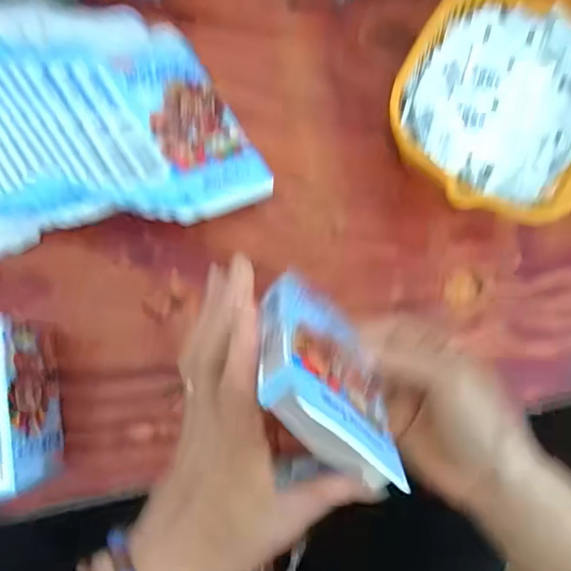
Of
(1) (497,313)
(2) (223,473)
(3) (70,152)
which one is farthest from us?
(1) (497,313)

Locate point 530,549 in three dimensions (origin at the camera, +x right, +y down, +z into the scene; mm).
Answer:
(136, 146, 264)

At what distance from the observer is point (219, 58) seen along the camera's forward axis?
0.38 m

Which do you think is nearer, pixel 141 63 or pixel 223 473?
pixel 223 473

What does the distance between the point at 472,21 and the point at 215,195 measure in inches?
8.12

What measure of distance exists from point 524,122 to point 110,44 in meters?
0.28

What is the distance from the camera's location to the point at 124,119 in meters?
0.34

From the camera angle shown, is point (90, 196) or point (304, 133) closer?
point (90, 196)

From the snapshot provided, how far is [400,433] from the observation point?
0.30 meters

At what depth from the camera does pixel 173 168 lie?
1.105ft

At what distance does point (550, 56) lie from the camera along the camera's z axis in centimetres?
34.2

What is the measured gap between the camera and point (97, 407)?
34.5 cm

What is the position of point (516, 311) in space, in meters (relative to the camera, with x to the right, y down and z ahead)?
(0.169, 0.019, 0.362)

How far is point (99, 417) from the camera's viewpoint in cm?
34.3

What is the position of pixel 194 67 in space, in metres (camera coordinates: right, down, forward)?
(-0.060, -0.147, 0.370)

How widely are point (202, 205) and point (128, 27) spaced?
132 mm

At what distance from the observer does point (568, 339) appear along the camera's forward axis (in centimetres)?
35.7

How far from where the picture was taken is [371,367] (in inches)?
10.58

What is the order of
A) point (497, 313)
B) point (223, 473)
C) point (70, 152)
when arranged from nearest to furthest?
point (223, 473), point (70, 152), point (497, 313)

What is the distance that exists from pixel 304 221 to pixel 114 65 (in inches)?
6.02

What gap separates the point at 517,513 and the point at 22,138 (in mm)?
356

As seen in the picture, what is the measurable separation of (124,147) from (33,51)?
0.08 meters
